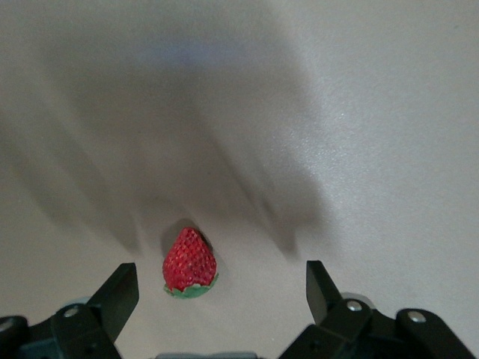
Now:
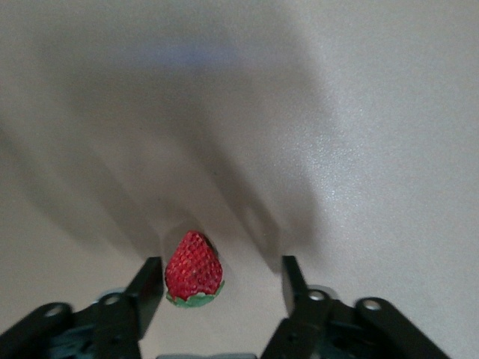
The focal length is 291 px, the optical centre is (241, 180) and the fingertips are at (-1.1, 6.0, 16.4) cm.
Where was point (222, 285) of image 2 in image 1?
[216, 277]
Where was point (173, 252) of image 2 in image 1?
[170, 247]
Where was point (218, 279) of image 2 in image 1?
[213, 271]
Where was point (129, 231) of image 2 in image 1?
[129, 227]
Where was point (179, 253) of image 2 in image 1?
[176, 248]
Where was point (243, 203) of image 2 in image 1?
[237, 201]
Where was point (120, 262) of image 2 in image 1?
[119, 258]
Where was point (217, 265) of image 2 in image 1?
[211, 258]
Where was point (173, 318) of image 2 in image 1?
[170, 309]
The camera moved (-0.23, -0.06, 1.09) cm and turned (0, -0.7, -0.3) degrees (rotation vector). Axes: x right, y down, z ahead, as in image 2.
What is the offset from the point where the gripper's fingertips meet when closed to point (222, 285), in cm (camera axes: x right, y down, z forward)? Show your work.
Same point in image 1: (216, 277)
Lens distortion: small
With the camera's turn undone = (216, 277) rotated by (0, 0.7, 0.3) degrees = (219, 277)
Disparity in y = 277 - 285 = -8 px, too small to triangulate
Depth by eye ≈ 15.2 cm
Right of the camera = (x - centre x) × depth / focal length = (222 - 241) × 15.2 / 291 = -1.0 cm
Down from the camera = (y - centre y) × depth / focal length = (285 - 180) × 15.2 / 291 = 5.5 cm
From the fingertips = (right, down, depth) - fingertips = (-1.0, 5.5, 15.2) - (-1.1, 6.0, 16.4) = (0.1, -0.5, -1.2) cm
Between the fingers? yes
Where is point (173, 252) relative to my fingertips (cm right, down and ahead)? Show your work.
Same point in image 1: (170, 247)
Lens distortion: small
With the camera's turn undone = (170, 247) rotated by (0, 0.7, 0.3) degrees = (173, 246)
Disparity in y = 246 - 252 = -6 px, too small to triangulate
Depth by eye ≈ 15.6 cm
Right of the camera = (x - centre x) × depth / focal length = (173 - 241) × 15.6 / 291 = -3.6 cm
Down from the camera = (y - centre y) × depth / focal length = (252 - 180) × 15.6 / 291 = 3.9 cm
From the fingertips = (right, down, depth) - fingertips = (-3.6, 3.9, 15.6) - (-1.1, 6.0, 16.4) = (-2.5, -2.1, -0.8) cm
Between the fingers? no
